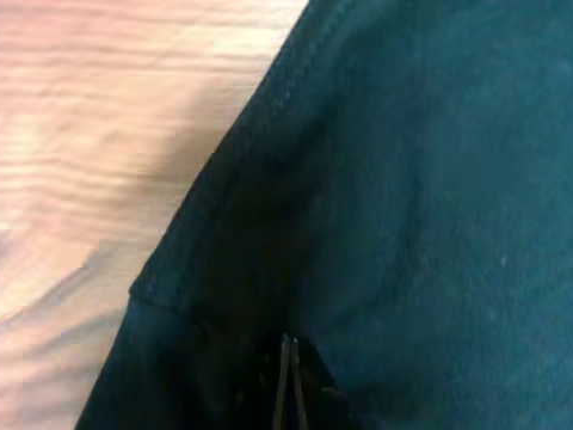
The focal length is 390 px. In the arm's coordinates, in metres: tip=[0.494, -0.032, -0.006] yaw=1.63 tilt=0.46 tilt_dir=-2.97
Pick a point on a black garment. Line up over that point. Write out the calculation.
Black garment: at (424, 219)
Where the gripper would land: (290, 336)
Error right in the image ≈ 0.037 m
Error up in the image ≈ 0.033 m
Image right, in the arm's axes = (cos(yaw), sin(yaw)) = (cos(1.63), sin(1.63)) = (-0.059, 0.998)
Image up, in the arm's axes = (-sin(yaw), cos(yaw)) = (-0.998, -0.059)
Move = error right × image right + error up × image up = 0.037 × (-0.059, 0.998) + 0.033 × (-0.998, -0.059) = (-0.035, 0.035) m
Goal = tip + move = (0.494, -0.032) + (-0.035, 0.035) = (0.459, 0.003) m
Distance to move = √((-0.035)² + 0.035²) = 0.049 m
Lined up before moving (within 0.02 m)? 0.049 ≥ 0.02, so no
